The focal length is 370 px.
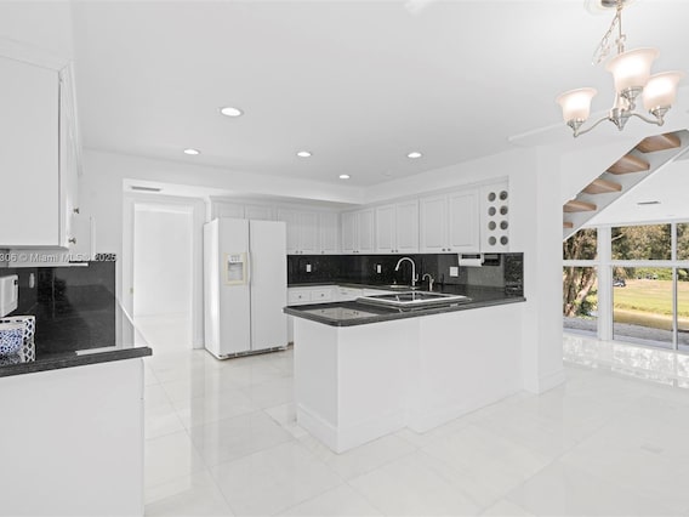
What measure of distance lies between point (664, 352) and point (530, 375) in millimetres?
2969

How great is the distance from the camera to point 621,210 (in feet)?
17.7

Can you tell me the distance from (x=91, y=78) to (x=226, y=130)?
105 centimetres

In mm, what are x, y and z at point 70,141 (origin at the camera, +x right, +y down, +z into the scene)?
(-1591, -681, 2163)

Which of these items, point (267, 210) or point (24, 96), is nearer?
point (24, 96)

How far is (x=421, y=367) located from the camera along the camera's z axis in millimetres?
2832

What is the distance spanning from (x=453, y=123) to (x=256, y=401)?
2972mm

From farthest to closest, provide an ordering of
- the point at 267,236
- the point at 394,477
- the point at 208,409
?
the point at 267,236 → the point at 208,409 → the point at 394,477

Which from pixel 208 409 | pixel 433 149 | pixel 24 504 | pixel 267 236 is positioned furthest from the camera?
pixel 267 236

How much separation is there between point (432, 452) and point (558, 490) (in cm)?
74

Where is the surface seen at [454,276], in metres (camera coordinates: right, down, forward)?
(1.41, 0.23, 4.70)

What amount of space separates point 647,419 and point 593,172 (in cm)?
226

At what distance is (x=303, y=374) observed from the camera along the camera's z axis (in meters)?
2.84

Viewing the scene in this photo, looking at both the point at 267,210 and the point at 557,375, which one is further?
the point at 267,210

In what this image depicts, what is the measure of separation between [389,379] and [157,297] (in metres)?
7.55

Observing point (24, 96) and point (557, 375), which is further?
point (557, 375)

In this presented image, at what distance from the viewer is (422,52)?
1996 millimetres

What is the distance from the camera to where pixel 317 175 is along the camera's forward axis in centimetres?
488

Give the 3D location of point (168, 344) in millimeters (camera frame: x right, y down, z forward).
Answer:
(-2735, 1327, 5741)

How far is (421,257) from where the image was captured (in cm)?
526

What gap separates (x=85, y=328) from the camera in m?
2.08

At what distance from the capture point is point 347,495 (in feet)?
6.63

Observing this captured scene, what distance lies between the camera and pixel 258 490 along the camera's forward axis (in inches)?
81.6
